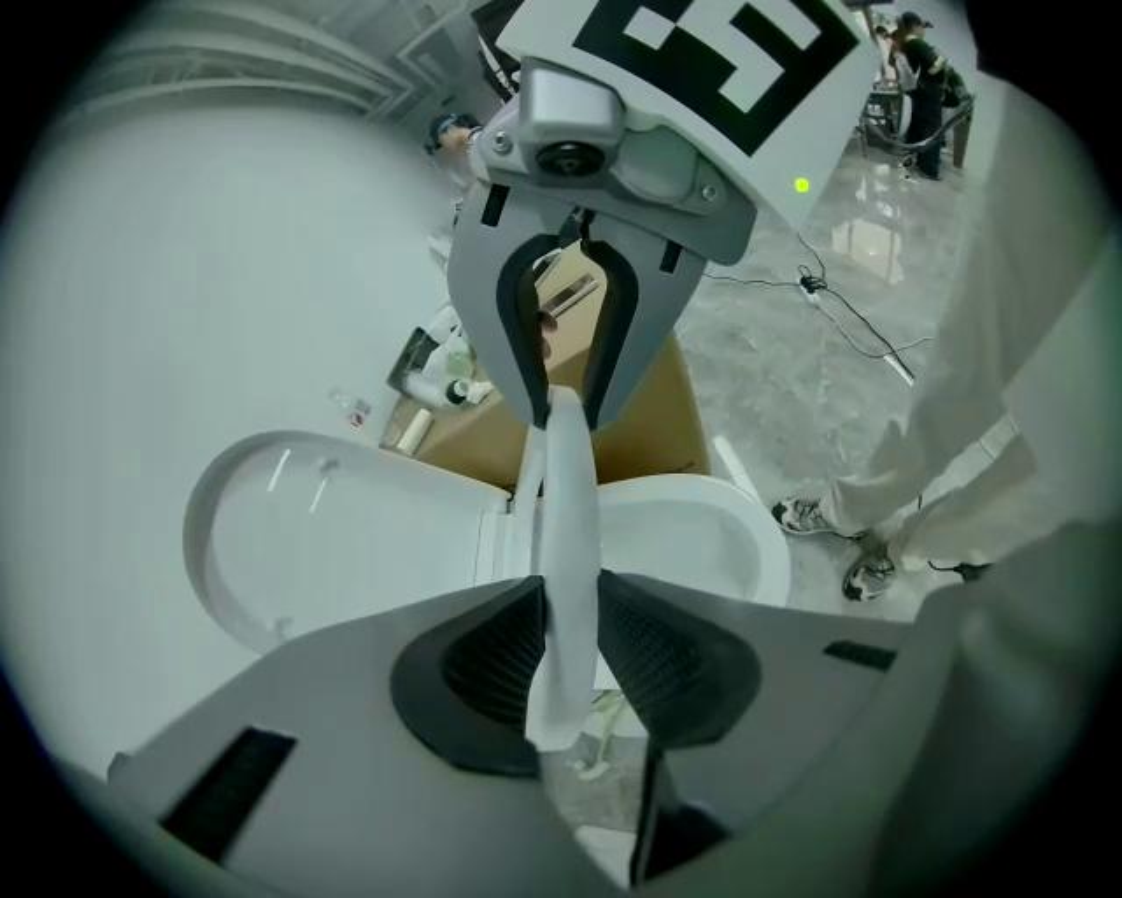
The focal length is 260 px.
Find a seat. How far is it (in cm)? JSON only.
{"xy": [565, 509], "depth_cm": 11.9}
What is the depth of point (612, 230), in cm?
7.9
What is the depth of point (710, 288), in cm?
112.1
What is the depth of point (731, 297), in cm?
102.8
